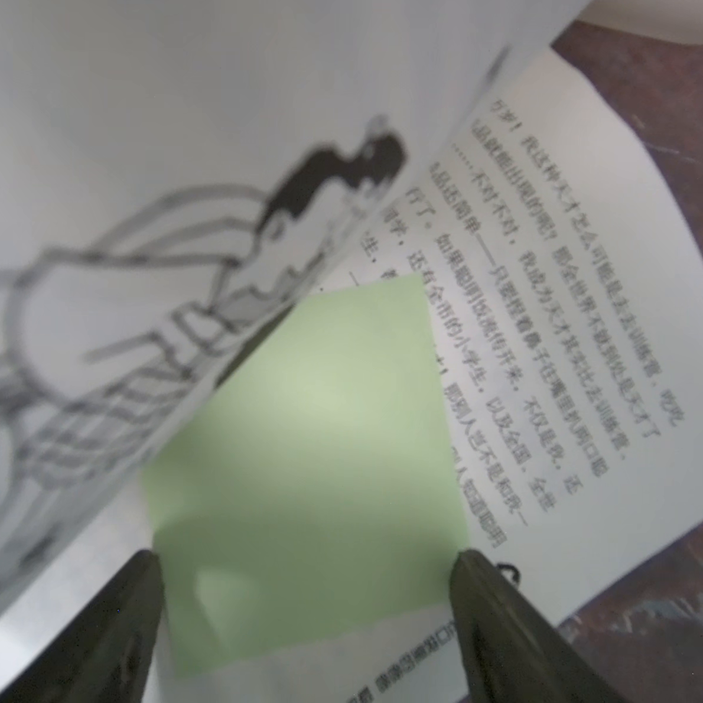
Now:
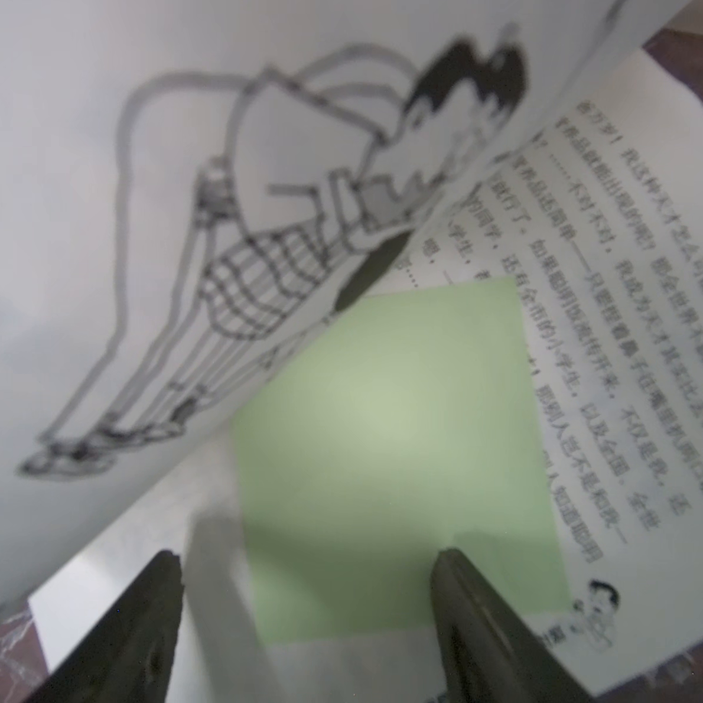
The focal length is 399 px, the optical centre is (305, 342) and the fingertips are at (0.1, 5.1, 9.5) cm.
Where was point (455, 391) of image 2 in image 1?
[367, 396]
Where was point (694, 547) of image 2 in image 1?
[584, 522]
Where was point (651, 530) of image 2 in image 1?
[549, 511]
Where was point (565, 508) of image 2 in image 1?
[473, 499]
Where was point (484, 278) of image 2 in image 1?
[390, 277]
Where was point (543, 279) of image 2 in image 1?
[449, 275]
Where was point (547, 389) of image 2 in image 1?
[455, 387]
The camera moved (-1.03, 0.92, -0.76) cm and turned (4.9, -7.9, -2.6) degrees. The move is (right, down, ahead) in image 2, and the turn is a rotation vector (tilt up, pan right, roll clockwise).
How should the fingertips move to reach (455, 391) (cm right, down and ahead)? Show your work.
Match in image 1: (367, 396)
Lens distortion: small
Without the rotation = (367, 396) rotated by (-4.9, 7.9, 2.6) degrees = (423, 438)
Shift in y = 438 - 391 = 47 px
Pixels from centre = 438 - 342 = 96 px
Depth = (focal length * move down - pixels from centre * move ahead) / shift = (399 * 0.92 - 96 * (-0.76)) / 47 = (367.08 - (-72.96)) / 47 = 440.04 / 47 = 9.4 cm
Right of the camera = (x - centre x) * depth / focal length = (455 - 305) * 9.4 / 399 = 3.5 cm
Down from the camera = (y - centre y) * depth / focal length = (391 - 342) * 9.4 / 399 = 1.2 cm
Offset = (right, down, depth) - fingertips = (3.5, 1.2, 9.4) - (0.1, 5.1, 9.5) = (3.4, -3.9, -0.1) cm
If I closed now, would that point be between the fingertips? no
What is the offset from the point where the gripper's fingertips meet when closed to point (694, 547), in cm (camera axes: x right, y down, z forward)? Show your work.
Match in image 1: (584, 522)
Lens distortion: small
Without the rotation = (584, 522) rotated by (-4.9, 7.9, 2.6) degrees = (681, 606)
Shift in y = 606 - 547 = 59 px
Pixels from centre = 606 - 342 = 264 px
Depth = (focal length * move down - pixels from centre * move ahead) / shift = (399 * 0.92 - 264 * (-0.76)) / 59 = (367.08 - (-200.64)) / 59 = 567.72 / 59 = 9.6 cm
Right of the camera ≈ 9.4 cm
Down from the camera ≈ 4.6 cm
Offset = (right, down, depth) - fingertips = (9.4, 4.6, 9.6) - (0.1, 5.1, 9.5) = (9.3, -0.5, 0.1) cm
If I closed now, would that point be between the fingertips? no
